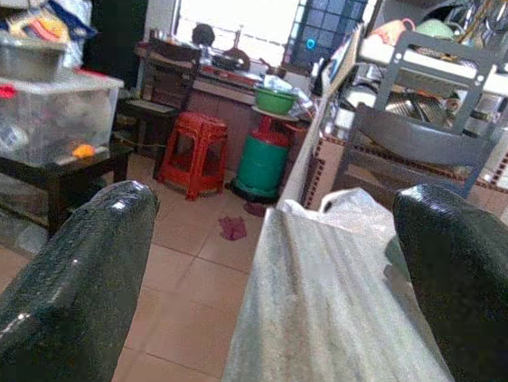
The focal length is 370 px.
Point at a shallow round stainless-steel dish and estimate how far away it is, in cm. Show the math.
Location: (4, 54)
Endpoints: (6, 76), (14, 36)
Apparent span = √((14 - 6)² + (76 - 36)²) = 41 px
Physical span ≈ 10.9 cm
Distance = focal length · physical span / apparent span = 370 · 10.9 / 41 = 98.4 cm
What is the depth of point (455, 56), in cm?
107.8
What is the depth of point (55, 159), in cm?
110.8
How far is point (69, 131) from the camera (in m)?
1.13
